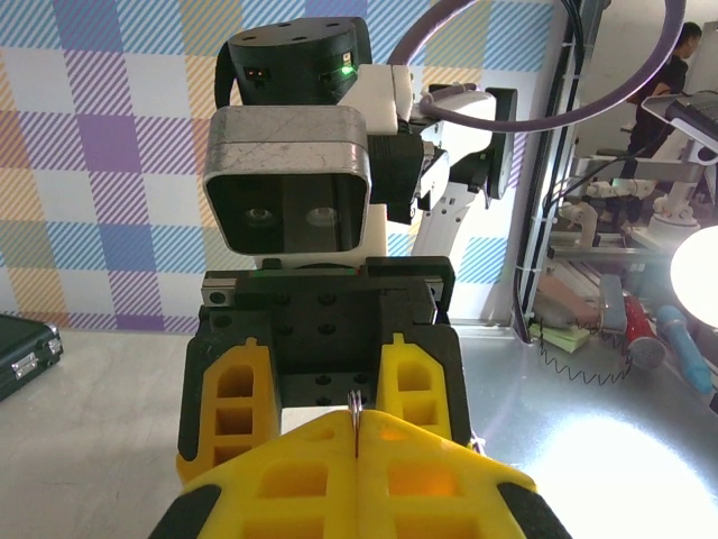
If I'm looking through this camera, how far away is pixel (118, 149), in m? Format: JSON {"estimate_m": 0.693}
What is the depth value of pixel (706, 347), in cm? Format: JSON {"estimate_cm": 71.2}
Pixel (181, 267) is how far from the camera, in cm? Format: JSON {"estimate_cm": 77.7}
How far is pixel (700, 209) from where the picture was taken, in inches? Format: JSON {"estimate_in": 47.3}
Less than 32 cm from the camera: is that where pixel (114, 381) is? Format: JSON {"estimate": false}
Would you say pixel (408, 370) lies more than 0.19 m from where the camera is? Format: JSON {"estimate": false}
